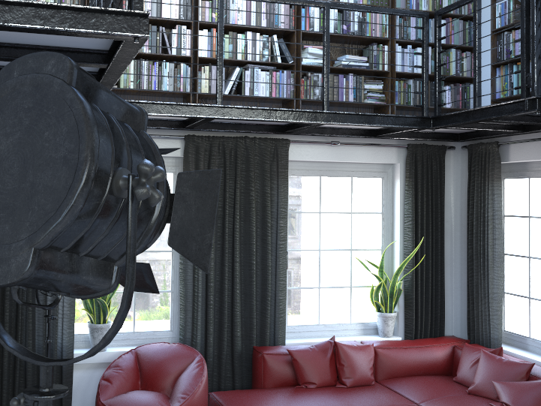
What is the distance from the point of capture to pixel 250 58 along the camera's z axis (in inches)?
216

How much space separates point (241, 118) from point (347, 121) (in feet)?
2.77

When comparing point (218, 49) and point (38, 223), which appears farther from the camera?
point (218, 49)

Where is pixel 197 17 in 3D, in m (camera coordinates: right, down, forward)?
(-0.59, -1.51, 5.33)

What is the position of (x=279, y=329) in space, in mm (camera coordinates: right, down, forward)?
(73, 1080, 5758)

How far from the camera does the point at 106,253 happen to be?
3.58ft

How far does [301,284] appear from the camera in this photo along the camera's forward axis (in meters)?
6.11

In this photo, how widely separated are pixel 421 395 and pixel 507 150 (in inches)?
87.0

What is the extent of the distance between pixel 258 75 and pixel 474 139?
2156 millimetres

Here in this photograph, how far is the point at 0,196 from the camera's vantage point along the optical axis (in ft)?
3.30

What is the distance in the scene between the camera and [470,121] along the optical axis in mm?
4821

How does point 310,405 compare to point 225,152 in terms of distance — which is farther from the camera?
point 225,152

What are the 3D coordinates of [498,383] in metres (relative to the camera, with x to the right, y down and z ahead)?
(1.66, 1.31, 5.05)

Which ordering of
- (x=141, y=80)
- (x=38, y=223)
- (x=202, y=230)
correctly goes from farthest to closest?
1. (x=141, y=80)
2. (x=202, y=230)
3. (x=38, y=223)

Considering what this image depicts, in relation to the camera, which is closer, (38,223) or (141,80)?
(38,223)

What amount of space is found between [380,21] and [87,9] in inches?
161

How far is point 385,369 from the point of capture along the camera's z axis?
578 centimetres

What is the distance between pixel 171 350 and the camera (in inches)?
203

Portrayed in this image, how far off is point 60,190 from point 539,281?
546cm

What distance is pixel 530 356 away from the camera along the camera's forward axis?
5.66 meters

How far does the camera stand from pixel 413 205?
6192mm

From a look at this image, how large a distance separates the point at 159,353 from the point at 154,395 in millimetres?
440

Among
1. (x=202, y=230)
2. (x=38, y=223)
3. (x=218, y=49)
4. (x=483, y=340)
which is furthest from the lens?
(x=483, y=340)
